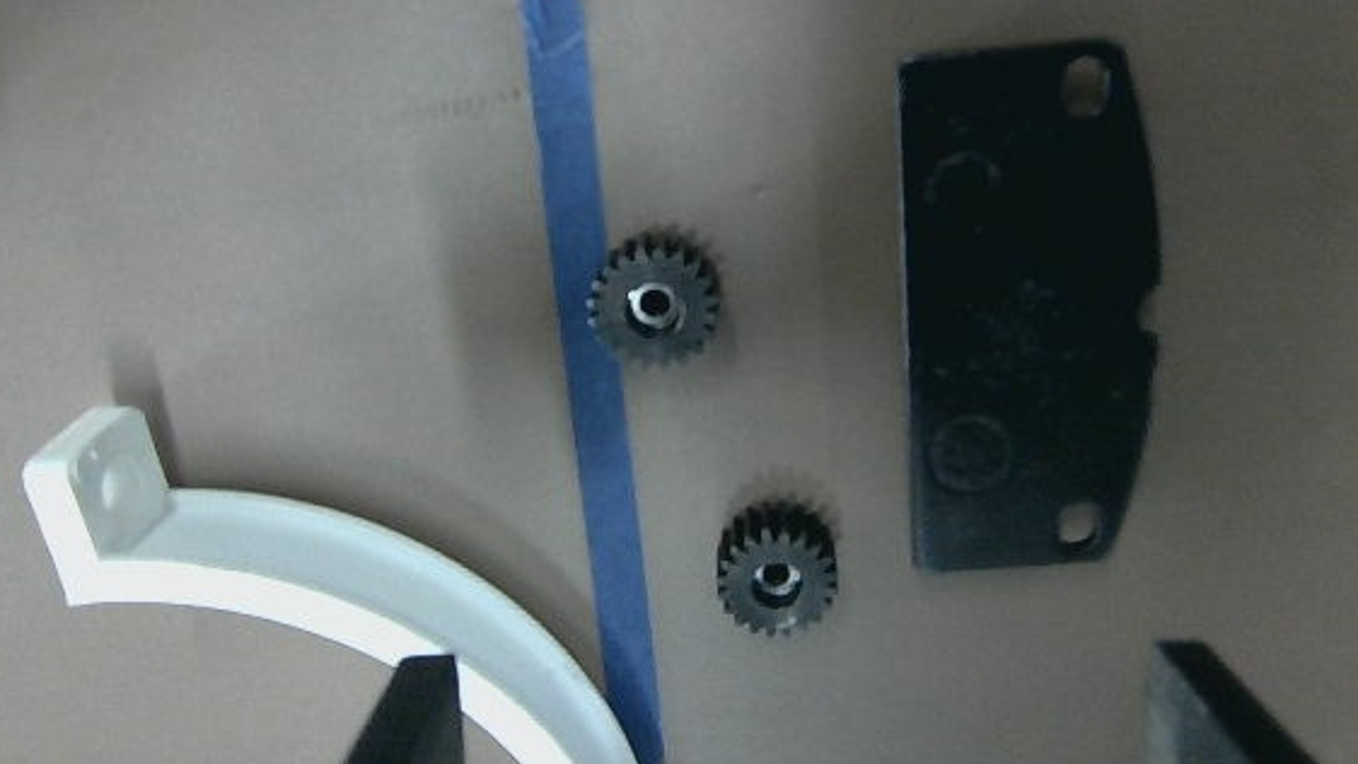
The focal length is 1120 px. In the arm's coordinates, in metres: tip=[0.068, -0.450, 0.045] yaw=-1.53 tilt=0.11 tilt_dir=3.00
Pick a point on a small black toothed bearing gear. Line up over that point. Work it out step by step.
Small black toothed bearing gear: pixel (656, 301)
Spot straight below the gripper: (783, 545)
Error right in the image ~ -0.020 m
Error up in the image ~ 0.046 m
Image right, in the arm's axes = (cos(yaw), sin(yaw)) = (cos(-1.53), sin(-1.53)) = (0.041, -0.999)
Image up, in the arm's axes = (-sin(yaw), cos(yaw)) = (0.999, 0.041)
Move = error right * image right + error up * image up = -0.020 * (0.041, -0.999) + 0.046 * (0.999, 0.041) = (0.045, 0.022) m
New position = tip + move = (0.068, -0.450) + (0.045, 0.022) = (0.113, -0.428) m
Distance to move = sqrt(0.045**2 + 0.022**2) = 0.050 m
Lined up already (within 0.02 m)? 0.050 >= 0.02, so no
